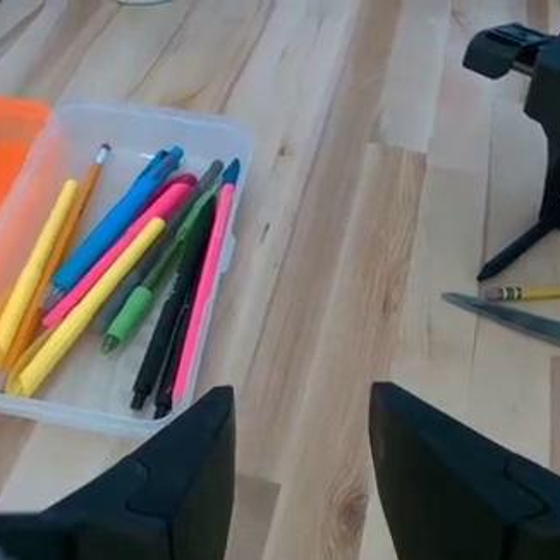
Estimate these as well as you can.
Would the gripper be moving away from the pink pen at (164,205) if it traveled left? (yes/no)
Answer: No
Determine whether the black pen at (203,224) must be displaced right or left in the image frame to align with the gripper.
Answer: Right
